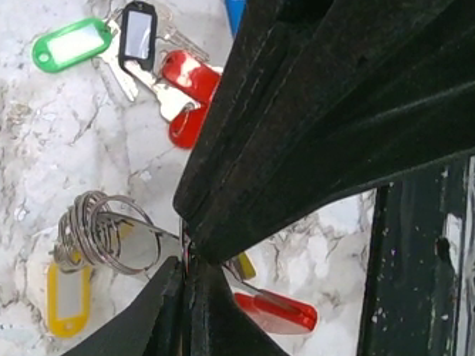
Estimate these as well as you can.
Operator: Of two statements, 'the yellow-tagged key at x=67, y=288 is left of the centre' and 'the yellow-tagged key at x=67, y=288 is right of the centre', which is false, the second or the first?
Robot: the second
Operator: If the photo were flipped vertically, which side would the yellow-tagged key at x=67, y=288 be on, right or left?
Robot: left
Operator: Using clock directions with 12 straight ahead, is the green tag at x=61, y=49 nearer 9 o'clock or 3 o'clock for someone in front of the camera facing it?
Robot: 3 o'clock
